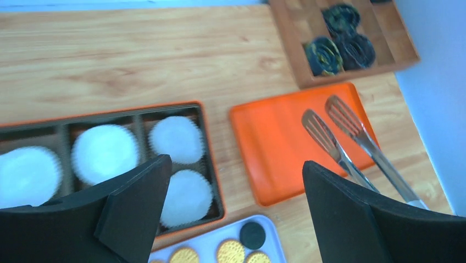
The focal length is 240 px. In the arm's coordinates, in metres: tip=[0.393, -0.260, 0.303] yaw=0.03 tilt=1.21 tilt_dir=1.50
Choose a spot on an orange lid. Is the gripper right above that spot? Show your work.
Orange lid: pixel (277, 144)
Where the gripper would land: (193, 192)
Offset right in the picture ~ 0.160 m
Offset up in the picture ~ 0.103 m
Picture right, in the arm's axes = (cos(yaw), sin(yaw)) = (cos(0.03), sin(0.03)) = (1.000, 0.030)
Picture up, in the arm's axes = (-sin(yaw), cos(yaw)) = (-0.030, 1.000)
Move = offset right * picture right + offset up * picture up = 0.160 * (1.000, 0.030) + 0.103 * (-0.030, 1.000) = (0.157, 0.108) m
Goal = tip + move = (0.393, -0.260) + (0.157, 0.108) = (0.550, -0.152) m
Distance to move = sqrt(0.157**2 + 0.108**2) = 0.191 m
Lined up (within 0.02 m)? 0.191 >= 0.02, so no
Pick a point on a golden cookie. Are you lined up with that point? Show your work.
Golden cookie: pixel (230, 251)
Where the gripper would land: (193, 192)
Offset right in the picture ~ 0.068 m
Offset up in the picture ~ -0.092 m
Picture right, in the arm's axes = (cos(yaw), sin(yaw)) = (cos(0.03), sin(0.03)) = (1.000, 0.030)
Picture up, in the arm's axes = (-sin(yaw), cos(yaw)) = (-0.030, 1.000)
Move = offset right * picture right + offset up * picture up = 0.068 * (1.000, 0.030) + (-0.092) * (-0.030, 1.000) = (0.071, -0.090) m
Goal = tip + move = (0.393, -0.260) + (0.071, -0.090) = (0.464, -0.350) m
Distance to move = sqrt(0.071**2 + (-0.090)**2) = 0.115 m
Lined up (within 0.02 m)? 0.115 >= 0.02, so no
